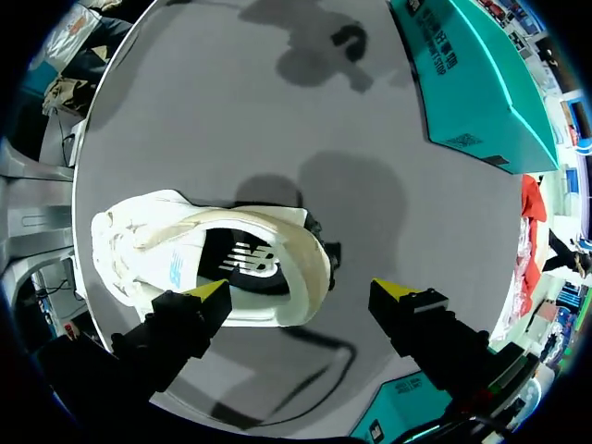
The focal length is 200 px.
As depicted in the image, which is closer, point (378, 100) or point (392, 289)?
point (392, 289)

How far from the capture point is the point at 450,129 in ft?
0.561

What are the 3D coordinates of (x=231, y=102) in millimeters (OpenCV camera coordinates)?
(-82, -133, 198)

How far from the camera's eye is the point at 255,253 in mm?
167

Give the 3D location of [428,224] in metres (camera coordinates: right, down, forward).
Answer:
(0.166, 0.015, 0.215)

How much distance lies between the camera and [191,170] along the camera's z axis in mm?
199

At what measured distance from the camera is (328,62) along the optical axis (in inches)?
7.94

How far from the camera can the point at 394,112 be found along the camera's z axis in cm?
20.8

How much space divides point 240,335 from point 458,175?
1.231ft

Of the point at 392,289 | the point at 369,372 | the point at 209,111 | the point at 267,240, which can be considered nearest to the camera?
the point at 392,289

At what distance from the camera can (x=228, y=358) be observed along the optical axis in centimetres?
20.8

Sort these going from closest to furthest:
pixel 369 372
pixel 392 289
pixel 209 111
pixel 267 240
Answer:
pixel 392 289, pixel 267 240, pixel 209 111, pixel 369 372

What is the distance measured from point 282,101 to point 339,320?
27.1cm

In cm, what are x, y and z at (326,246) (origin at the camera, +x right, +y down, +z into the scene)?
(2.9, 3.6, 20.8)

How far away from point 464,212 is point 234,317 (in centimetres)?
31.9

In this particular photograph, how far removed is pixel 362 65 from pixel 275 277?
284 mm

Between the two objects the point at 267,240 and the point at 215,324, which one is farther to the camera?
the point at 267,240

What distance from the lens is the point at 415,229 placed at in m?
0.214

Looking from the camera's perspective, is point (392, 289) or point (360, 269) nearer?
point (392, 289)

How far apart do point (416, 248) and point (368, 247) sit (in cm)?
7.0

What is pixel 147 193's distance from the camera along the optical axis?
19.6cm

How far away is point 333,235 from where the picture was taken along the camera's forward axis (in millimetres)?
209

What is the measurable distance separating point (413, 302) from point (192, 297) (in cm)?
9.4
